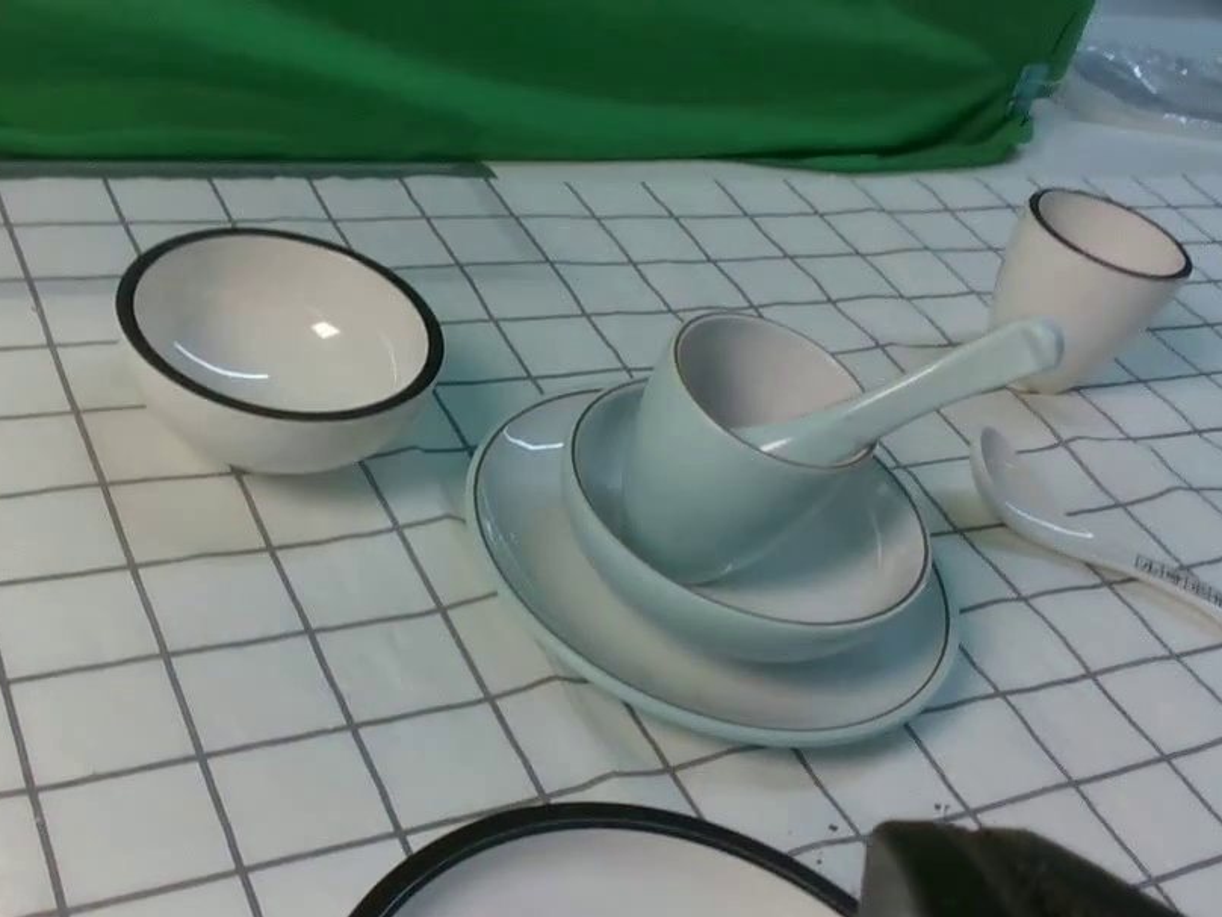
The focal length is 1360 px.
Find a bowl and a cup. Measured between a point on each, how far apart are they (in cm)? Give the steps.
Bowl: at (285, 342), depth ≈ 50.8 cm
Cup: at (1097, 267), depth ≈ 59.9 cm
Offset across the image ≈ 34.7 cm
Depth offset = 59.9 − 50.8 = 9.1 cm
Total distance = √(offset across the image² + depth offset²) = √(34.7² + 9.1²) = 35.9 cm
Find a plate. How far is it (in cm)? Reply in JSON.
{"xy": [821, 701], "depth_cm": 45.1}
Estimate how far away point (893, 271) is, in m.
0.720
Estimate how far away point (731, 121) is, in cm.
76.1
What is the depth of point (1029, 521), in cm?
55.9
